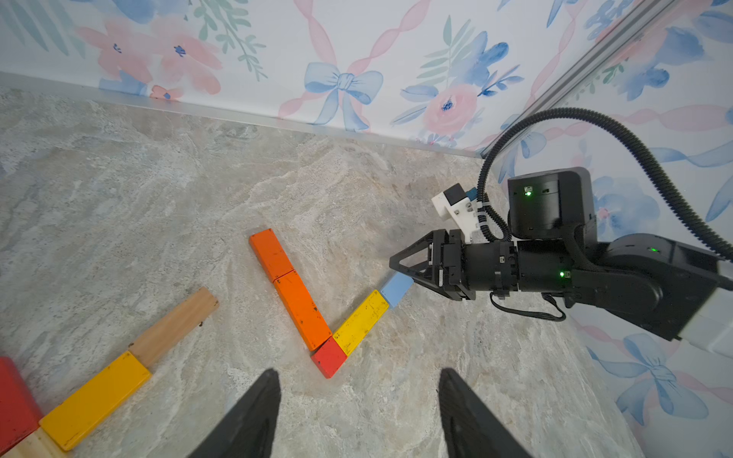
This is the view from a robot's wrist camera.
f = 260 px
Any idea how wide the wooden bar at (174, 325) is (centimetres)?
roughly 2.7 cm
Which is nearer to us in this shot, the wooden bar at (174, 325) or the red square at (328, 357)?
The wooden bar is the nearer one.
Along the viewing direction, how far away is the yellow bar at (94, 398) (centimetres)?
It's about 20.3 cm away.
